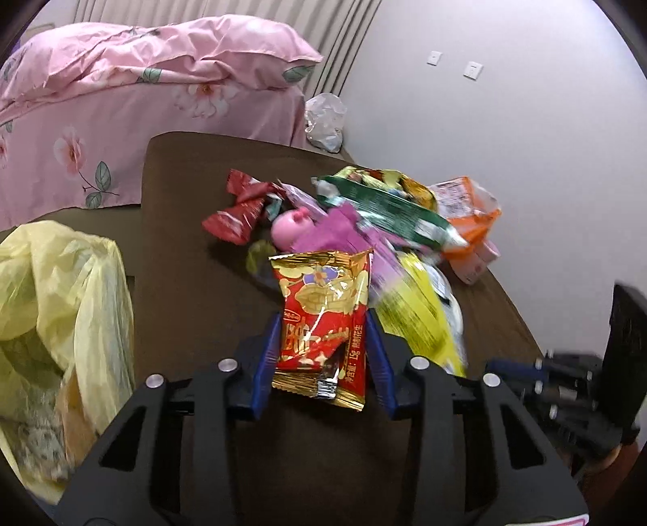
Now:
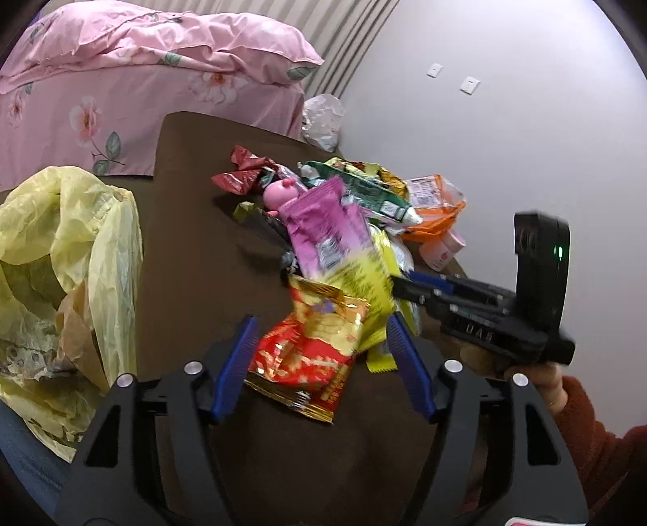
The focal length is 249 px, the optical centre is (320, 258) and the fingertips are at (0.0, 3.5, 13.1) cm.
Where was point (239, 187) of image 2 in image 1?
[240, 231]
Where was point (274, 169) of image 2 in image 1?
[280, 195]
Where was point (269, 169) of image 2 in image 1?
[275, 197]
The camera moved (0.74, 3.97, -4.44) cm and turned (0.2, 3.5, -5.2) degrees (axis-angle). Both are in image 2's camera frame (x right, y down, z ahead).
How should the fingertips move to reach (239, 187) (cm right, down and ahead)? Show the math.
Match in image 1: (240, 231)
Lens distortion: too large to triangulate
Depth ~ 21.2 cm
Right of the camera ~ -7.3 cm
Down from the camera ~ -6.4 cm
From the fingertips = (right, down, depth) - fingertips = (-7.3, -6.4, 21.2) - (0.0, 3.5, 13.1) = (-7.3, -9.9, 8.1) cm
If I closed now, would that point be between the fingertips? no
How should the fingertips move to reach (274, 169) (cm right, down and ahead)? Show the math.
Match in image 1: (280, 195)
Lens distortion: too large to triangulate
Depth ~ 26.5 cm
Right of the camera ~ -5.2 cm
Down from the camera ~ -10.1 cm
From the fingertips = (right, down, depth) - fingertips = (-5.2, -10.1, 26.5) - (0.0, 3.5, 13.1) = (-5.2, -13.6, 13.4) cm
If I closed now, would that point be between the fingertips? no
